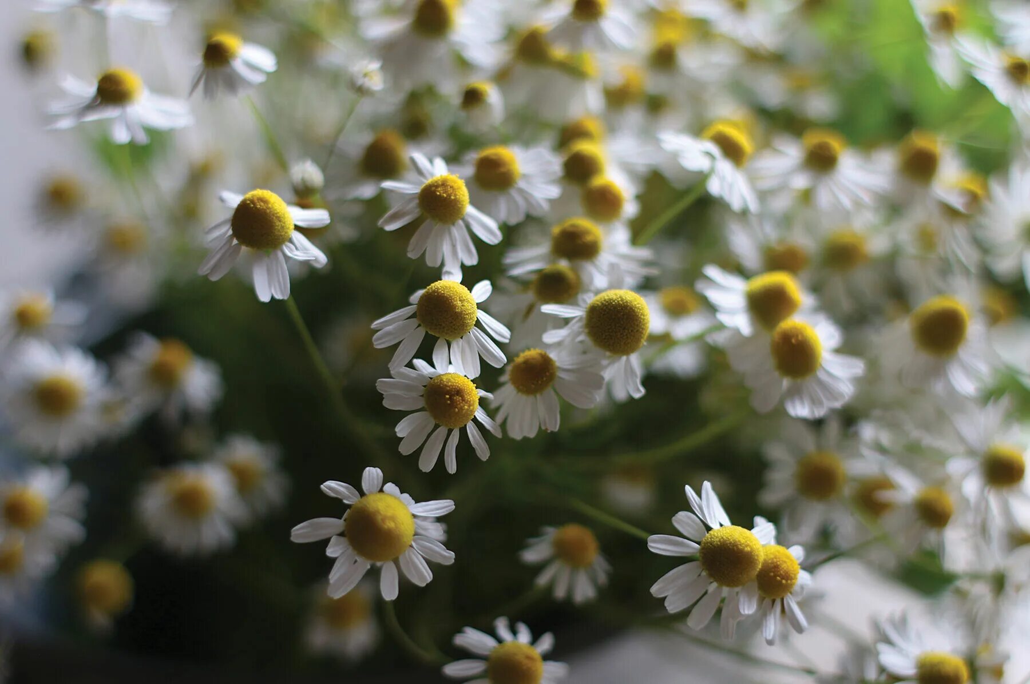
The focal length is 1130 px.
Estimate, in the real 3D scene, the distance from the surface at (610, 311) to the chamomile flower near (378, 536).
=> 4 cm.
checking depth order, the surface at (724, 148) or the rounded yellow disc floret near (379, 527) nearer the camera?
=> The rounded yellow disc floret near (379, 527).
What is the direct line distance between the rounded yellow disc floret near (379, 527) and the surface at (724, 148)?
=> 8 cm.
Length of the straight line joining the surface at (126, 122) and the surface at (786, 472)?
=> 12 cm.
